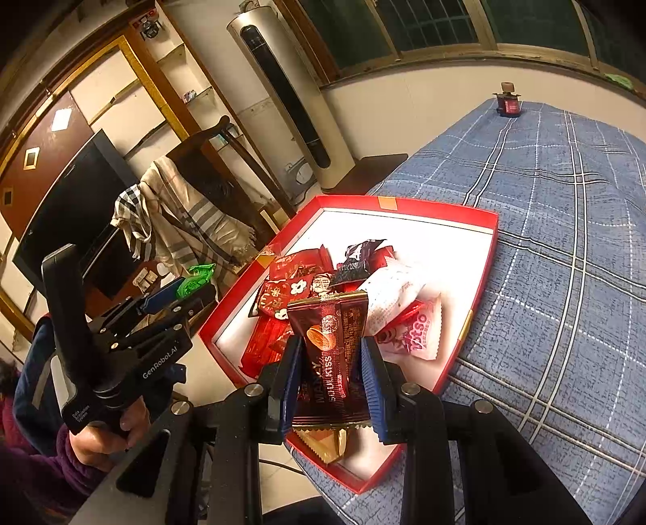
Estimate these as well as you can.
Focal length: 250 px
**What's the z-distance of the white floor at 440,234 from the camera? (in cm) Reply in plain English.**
The camera's distance to the white floor at 440,234 comes out to 24.0 centimetres.

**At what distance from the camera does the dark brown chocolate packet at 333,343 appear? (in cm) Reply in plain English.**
From the lens, the dark brown chocolate packet at 333,343 is about 11.7 centimetres away.

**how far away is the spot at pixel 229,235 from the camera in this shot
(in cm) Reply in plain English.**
The camera sees the spot at pixel 229,235 at a depth of 67.6 centimetres.

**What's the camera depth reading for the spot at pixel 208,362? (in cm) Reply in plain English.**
The spot at pixel 208,362 sits 137.8 centimetres from the camera.

